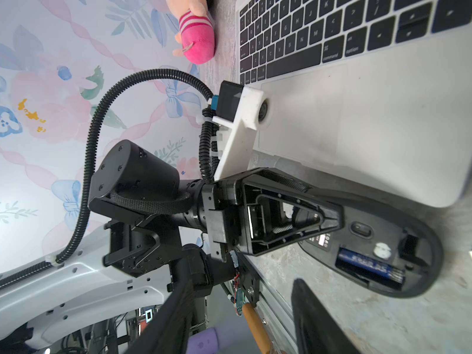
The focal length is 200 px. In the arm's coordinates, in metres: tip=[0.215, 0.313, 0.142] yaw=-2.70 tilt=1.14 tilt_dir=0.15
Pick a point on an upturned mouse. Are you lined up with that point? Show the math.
Upturned mouse: pixel (430, 254)
Going straight down, the gripper lands at: (372, 244)
Gap right in the image ≈ 0.025 m
Gap up in the image ≈ 0.003 m
Image right, in the arm's axes = (cos(yaw), sin(yaw)) = (cos(-2.70), sin(-2.70)) = (-0.904, -0.427)
Image up, in the arm's axes = (-sin(yaw), cos(yaw)) = (0.427, -0.904)
Move = gap right × image right + gap up × image up = 0.025 × (-0.904, -0.427) + 0.003 × (0.427, -0.904) = (-0.021, -0.013) m
New position = tip + move = (0.215, 0.313) + (-0.021, -0.013) = (0.194, 0.300) m
Length of the move = √((-0.021)² + (-0.013)²) = 0.025 m
Lined up (within 0.02 m)? 0.025 ≥ 0.02, so no
